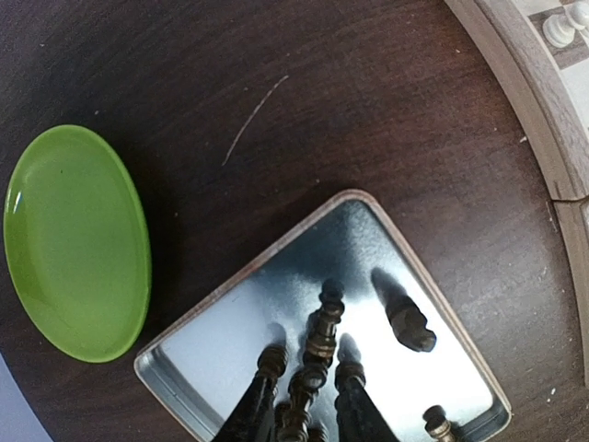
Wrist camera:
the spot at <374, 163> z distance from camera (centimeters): 14.0
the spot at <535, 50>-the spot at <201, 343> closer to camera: spot at <535, 50>
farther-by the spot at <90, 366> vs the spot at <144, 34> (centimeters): 3.5
